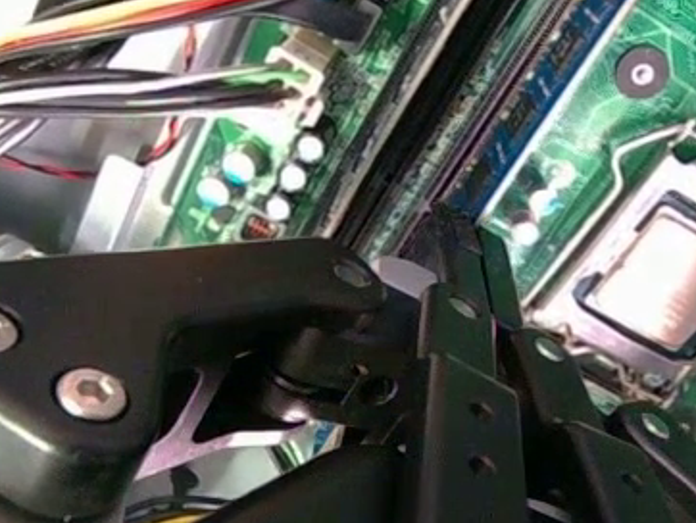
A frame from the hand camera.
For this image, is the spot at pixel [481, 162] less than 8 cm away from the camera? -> no
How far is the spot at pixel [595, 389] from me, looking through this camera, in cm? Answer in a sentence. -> The spot at pixel [595, 389] sits 20.8 cm from the camera.
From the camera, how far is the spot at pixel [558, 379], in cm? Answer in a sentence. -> Relative to the camera, the spot at pixel [558, 379] sits at a depth of 12.2 cm.
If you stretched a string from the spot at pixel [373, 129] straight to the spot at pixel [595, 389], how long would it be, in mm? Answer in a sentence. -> A string stretched from the spot at pixel [373, 129] to the spot at pixel [595, 389] would measure 97 mm.
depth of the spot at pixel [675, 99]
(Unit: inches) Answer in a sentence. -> The spot at pixel [675, 99] has a depth from the camera of 6.7 in.
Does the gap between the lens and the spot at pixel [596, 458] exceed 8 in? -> no
